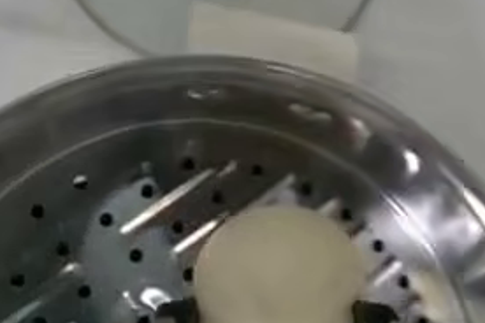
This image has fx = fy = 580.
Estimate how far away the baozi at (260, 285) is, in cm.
22.9
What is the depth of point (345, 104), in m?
0.238
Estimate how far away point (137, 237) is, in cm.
28.7
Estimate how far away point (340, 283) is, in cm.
22.0
